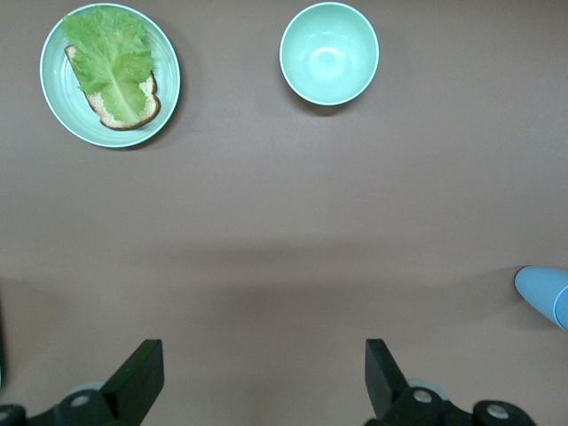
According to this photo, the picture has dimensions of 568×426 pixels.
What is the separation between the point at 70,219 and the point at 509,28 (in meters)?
0.741

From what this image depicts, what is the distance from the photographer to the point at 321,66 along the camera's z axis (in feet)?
1.678

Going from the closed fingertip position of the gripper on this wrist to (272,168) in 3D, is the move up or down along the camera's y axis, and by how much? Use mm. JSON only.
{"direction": "up", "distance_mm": 138}

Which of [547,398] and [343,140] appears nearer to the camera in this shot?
[343,140]

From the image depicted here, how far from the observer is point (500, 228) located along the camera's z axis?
556mm

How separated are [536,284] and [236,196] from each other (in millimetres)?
474

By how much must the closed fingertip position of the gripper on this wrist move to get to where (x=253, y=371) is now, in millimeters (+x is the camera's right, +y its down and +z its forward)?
(-46, 200, 418)

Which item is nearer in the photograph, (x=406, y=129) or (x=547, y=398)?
(x=406, y=129)

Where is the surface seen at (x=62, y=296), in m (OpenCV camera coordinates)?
(-0.369, 0.132, 0.561)

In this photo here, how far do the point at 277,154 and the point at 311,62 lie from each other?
0.145 m

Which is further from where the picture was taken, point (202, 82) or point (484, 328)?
point (484, 328)

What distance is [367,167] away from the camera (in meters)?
0.540

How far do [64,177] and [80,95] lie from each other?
130mm

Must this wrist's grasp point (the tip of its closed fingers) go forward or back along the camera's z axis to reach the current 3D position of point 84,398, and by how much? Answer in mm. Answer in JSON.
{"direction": "back", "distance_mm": 60}

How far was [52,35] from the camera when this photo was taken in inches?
19.42

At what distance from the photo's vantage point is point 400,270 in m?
0.562

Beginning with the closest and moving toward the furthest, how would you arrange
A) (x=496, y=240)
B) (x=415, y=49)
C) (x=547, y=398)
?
(x=415, y=49), (x=496, y=240), (x=547, y=398)

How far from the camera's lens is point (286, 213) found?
1.796ft

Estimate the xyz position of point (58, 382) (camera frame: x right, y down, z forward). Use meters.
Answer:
(-0.390, 0.283, 0.581)

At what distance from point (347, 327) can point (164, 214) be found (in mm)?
352

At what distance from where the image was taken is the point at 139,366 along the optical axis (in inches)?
5.01

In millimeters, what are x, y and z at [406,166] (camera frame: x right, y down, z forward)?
(188, -79, 540)

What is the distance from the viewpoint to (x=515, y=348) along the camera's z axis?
583 millimetres

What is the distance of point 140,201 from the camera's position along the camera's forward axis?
54.2 centimetres

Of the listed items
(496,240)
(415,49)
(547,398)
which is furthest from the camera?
(547,398)

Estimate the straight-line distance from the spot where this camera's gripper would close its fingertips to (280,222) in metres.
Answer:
0.389

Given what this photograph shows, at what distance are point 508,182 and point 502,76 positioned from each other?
16.3 cm
